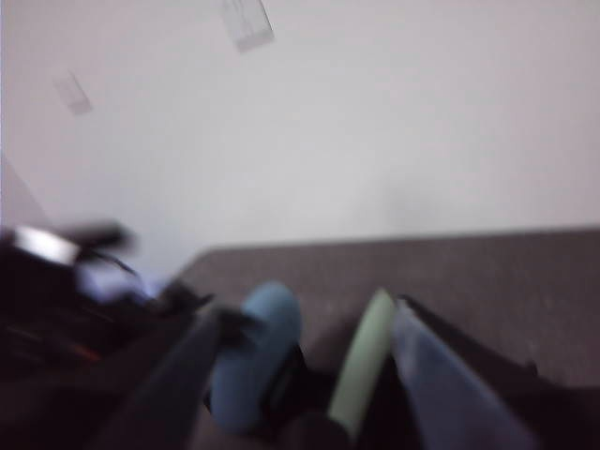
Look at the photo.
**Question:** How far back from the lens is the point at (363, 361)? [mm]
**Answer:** 90 mm

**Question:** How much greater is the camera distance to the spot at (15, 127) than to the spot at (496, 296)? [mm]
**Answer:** 459 mm

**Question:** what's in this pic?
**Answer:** A dim, blurry view of a rounded blue object and a long pale green one among dark shapes, with a dark surface and a plain pale wall behind.

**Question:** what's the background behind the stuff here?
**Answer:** a plain pale wall

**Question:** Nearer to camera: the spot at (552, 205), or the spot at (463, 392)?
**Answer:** the spot at (463, 392)

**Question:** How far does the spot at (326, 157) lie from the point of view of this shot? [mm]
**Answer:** 847 mm

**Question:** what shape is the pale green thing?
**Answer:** long and narrow

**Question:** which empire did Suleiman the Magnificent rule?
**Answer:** the Ottoman Empire

